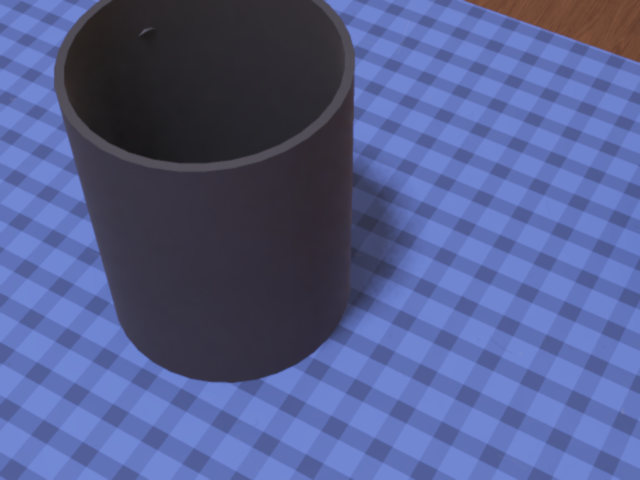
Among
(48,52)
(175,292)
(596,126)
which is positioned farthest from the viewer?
(48,52)

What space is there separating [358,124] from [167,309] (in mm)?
149

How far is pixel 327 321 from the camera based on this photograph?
393 mm

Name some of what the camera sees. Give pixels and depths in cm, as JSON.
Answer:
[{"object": "mug", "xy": [224, 228], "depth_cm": 32.3}]

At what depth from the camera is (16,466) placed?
372mm

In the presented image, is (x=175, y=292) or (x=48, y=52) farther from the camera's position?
(x=48, y=52)

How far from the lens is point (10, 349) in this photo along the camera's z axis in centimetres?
40.1

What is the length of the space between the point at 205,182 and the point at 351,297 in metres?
0.123

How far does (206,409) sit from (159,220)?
9.1 centimetres

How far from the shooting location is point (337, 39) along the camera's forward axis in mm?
342

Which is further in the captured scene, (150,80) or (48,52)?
(48,52)

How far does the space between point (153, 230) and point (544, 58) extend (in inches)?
9.49

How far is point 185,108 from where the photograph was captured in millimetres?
403

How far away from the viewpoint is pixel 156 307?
362 millimetres

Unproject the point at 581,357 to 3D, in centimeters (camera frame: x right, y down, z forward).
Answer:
(9.5, 4.3, 39.6)

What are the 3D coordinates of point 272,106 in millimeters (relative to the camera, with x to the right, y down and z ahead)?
(-17, -49, 401)

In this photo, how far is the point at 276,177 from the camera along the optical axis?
31.3cm

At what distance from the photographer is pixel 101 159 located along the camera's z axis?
313 millimetres
